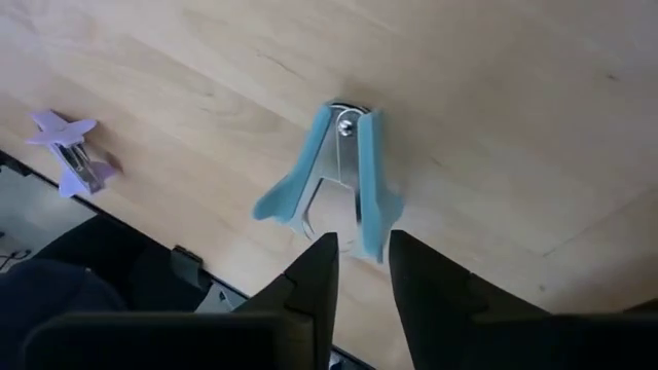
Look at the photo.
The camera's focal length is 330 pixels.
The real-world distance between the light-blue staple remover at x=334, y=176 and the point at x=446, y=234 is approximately six centimetres.
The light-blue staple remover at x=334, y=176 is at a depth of twelve centimetres.
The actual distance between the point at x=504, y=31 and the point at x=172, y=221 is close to twenty-five centimetres.
